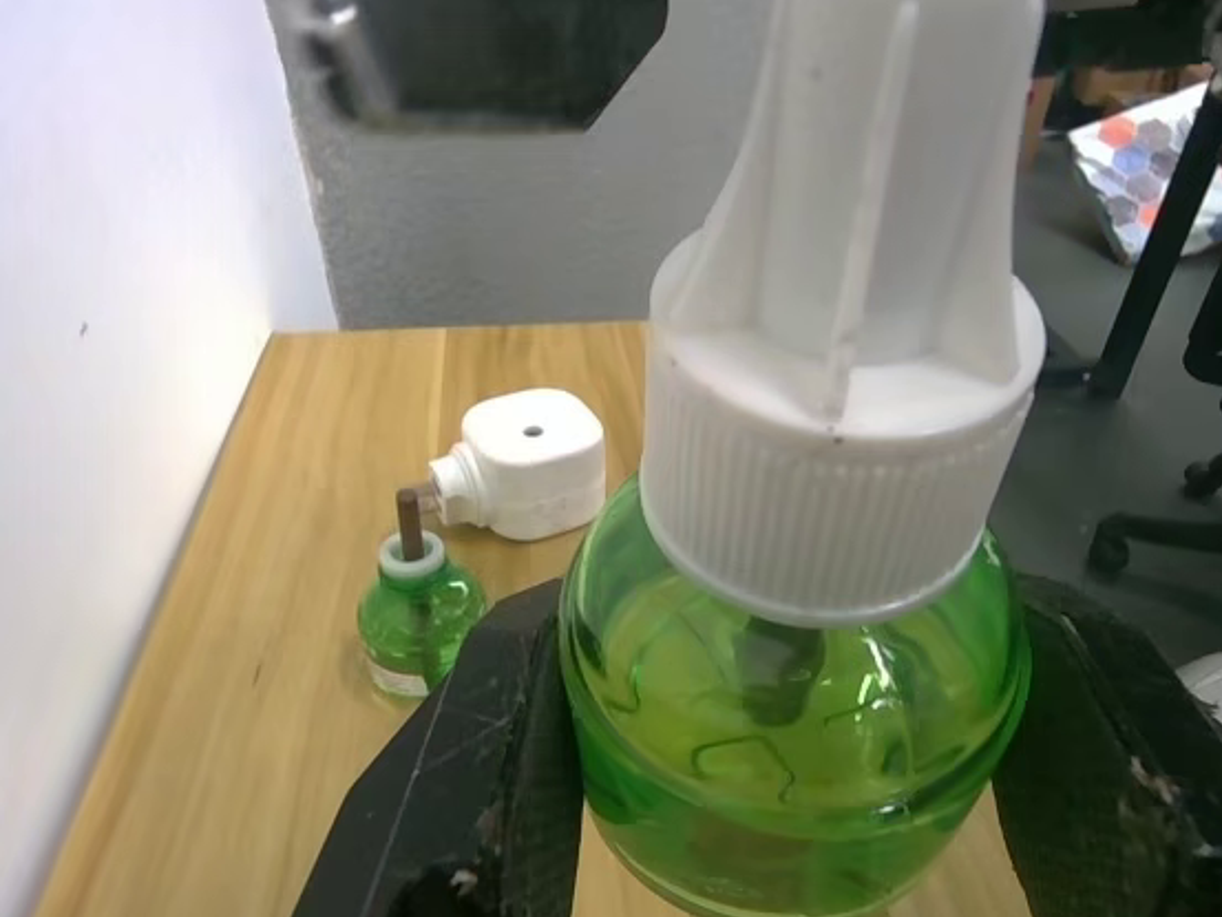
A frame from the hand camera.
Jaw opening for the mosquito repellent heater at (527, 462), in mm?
66 mm.
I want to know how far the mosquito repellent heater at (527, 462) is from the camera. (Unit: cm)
32.8 cm.
